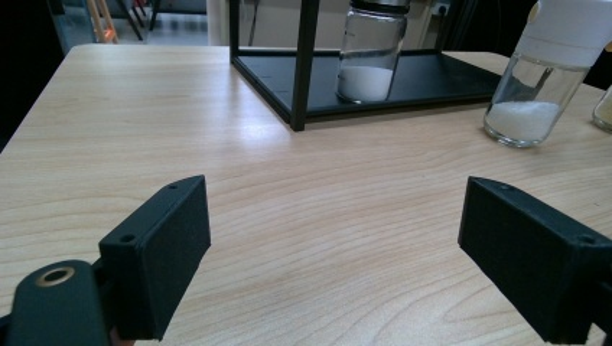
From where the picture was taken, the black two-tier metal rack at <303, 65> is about 24.4 cm away.
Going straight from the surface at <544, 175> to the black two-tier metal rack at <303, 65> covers 22.6 cm.
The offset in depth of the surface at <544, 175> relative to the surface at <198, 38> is -267.1 cm.
